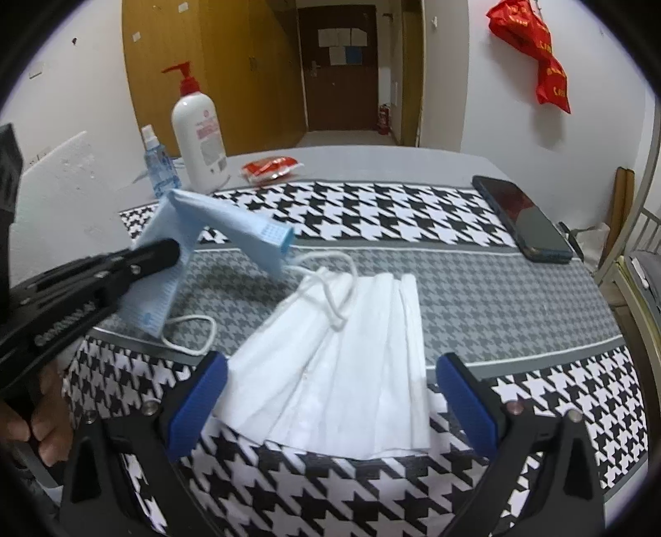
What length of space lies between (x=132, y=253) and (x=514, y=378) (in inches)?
9.47

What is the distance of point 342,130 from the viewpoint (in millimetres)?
3267

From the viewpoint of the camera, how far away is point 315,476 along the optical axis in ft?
0.32

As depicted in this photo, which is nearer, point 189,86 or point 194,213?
point 194,213

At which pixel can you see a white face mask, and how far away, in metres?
[351,364], 0.137 metres

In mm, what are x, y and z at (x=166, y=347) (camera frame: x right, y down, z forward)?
(-119, 47, 150)

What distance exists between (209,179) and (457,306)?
330 mm

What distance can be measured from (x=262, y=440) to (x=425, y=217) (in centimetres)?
23.3

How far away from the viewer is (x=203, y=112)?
243mm

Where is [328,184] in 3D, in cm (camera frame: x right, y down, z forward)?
(-0.3, -11.9, 29.7)

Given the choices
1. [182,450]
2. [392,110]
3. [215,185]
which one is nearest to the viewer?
[182,450]

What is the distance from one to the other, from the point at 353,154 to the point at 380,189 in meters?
0.14

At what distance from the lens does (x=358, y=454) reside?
0.338ft

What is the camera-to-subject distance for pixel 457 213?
0.794ft

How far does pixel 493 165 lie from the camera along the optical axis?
1.165 feet

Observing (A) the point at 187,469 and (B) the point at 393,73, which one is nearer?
(A) the point at 187,469

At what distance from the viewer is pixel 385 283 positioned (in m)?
0.17

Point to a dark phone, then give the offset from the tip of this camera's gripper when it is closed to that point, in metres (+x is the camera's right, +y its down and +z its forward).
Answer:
(521, 219), offset (0.208, -0.104, 0.086)

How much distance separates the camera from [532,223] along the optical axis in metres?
0.21
